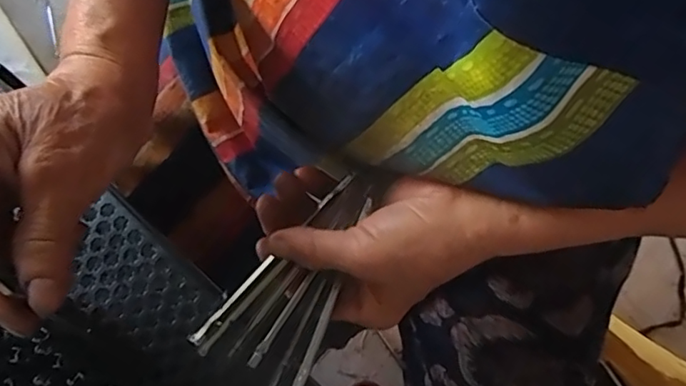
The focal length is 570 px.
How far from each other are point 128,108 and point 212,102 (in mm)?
183

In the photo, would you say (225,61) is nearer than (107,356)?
No

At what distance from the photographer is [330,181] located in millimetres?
338

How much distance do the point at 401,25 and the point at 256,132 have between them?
0.194 m

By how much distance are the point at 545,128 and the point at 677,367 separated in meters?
0.553

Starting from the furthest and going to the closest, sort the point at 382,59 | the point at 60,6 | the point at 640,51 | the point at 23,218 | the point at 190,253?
the point at 60,6, the point at 190,253, the point at 382,59, the point at 23,218, the point at 640,51

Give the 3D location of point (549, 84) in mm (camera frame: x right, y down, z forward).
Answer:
(63, -33, 178)

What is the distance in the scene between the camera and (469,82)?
0.199m

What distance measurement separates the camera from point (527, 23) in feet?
0.531

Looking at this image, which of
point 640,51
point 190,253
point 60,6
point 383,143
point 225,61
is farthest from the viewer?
point 60,6

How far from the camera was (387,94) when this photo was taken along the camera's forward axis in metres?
0.268

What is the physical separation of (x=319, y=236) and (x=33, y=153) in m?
0.140

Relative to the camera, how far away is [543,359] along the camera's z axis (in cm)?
40.5

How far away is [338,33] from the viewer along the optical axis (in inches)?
10.32

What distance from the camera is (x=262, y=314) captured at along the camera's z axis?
0.316 metres

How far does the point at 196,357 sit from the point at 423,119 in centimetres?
18.0

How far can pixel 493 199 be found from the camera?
0.289 metres

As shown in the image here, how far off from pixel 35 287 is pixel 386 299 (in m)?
0.166

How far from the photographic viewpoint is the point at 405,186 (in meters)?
0.316

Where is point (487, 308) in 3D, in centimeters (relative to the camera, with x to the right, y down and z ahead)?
(10.6, 8.5, 42.2)

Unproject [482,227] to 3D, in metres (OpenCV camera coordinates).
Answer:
(0.068, 0.017, 0.283)

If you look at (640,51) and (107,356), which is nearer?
(640,51)

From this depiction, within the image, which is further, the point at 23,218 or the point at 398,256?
the point at 398,256
